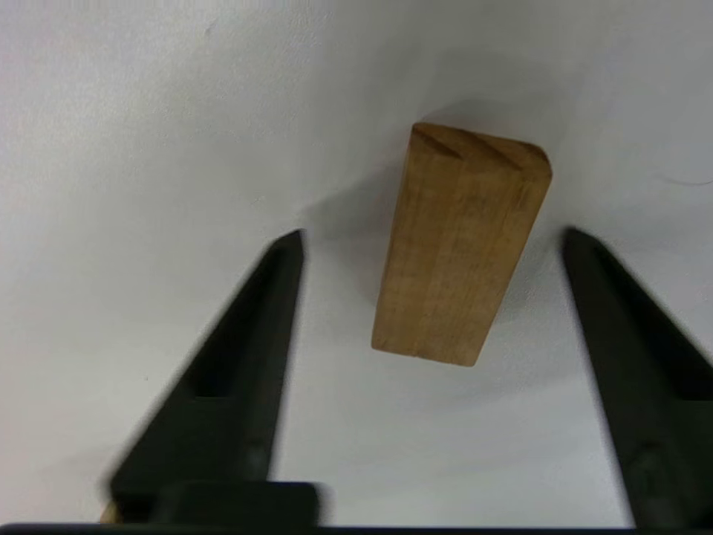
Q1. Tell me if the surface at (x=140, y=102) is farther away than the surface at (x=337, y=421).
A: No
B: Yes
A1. A: No

